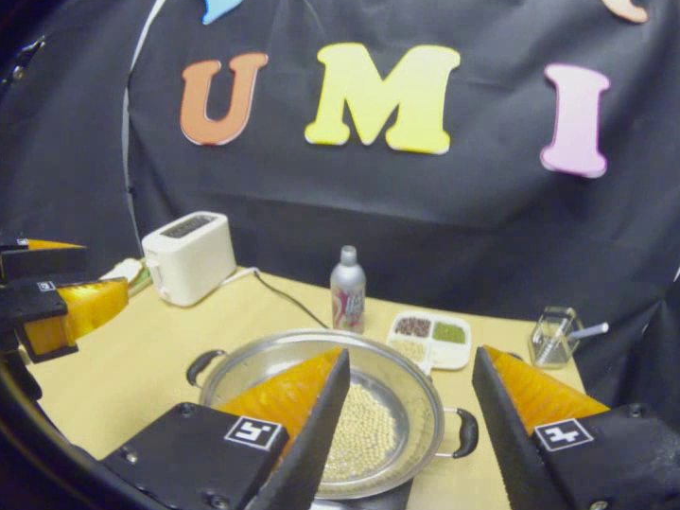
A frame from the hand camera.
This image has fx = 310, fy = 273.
Out of pixel <260, 82> and pixel <203, 339>, which one is the farther away? -> pixel <260, 82>
I want to know how far pixel <248, 230> is from pixel <618, 217>. In cm, please. A rough figure will do. -> 103 cm
need distance pixel <319, 262> to pixel <172, 96>
In cm, please. A rough figure will do. -> 85 cm
